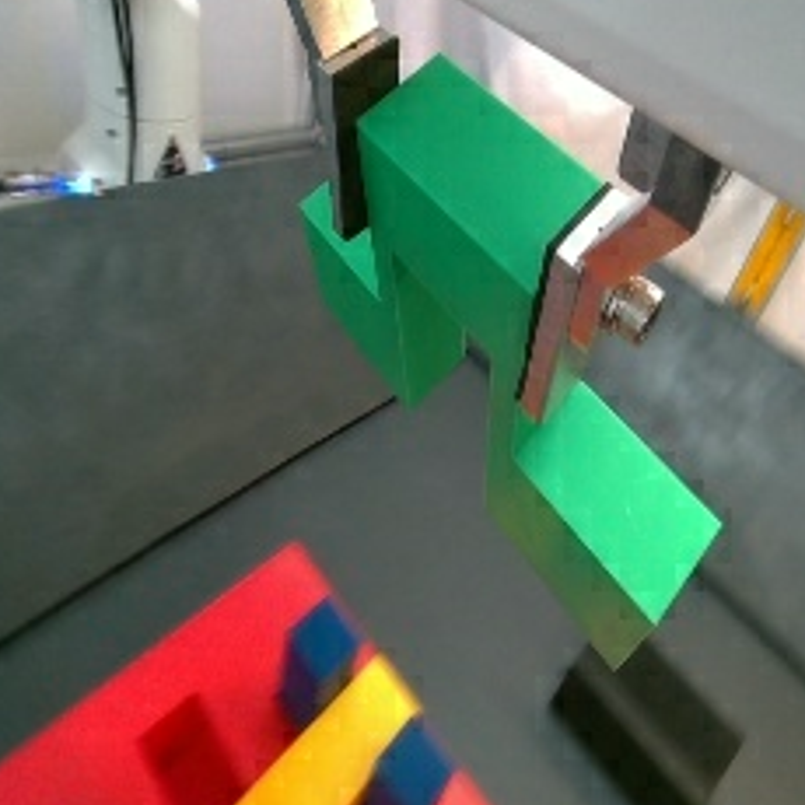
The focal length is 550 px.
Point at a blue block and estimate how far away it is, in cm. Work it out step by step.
Location: (411, 775)
Opposite edges: (375, 770), (438, 800)
Size in the image = sqrt((438 - 375)**2 + (800 - 770)**2) = 70 px
Real size ~ 3.3 cm
Distance from the camera = focal length * real size / size in the image = 550 * 3.3 / 70 = 25.9 cm
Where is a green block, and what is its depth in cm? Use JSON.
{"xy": [467, 201], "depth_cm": 12.7}
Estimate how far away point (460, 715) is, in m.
0.412
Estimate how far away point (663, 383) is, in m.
0.616
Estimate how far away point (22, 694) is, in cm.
34.5
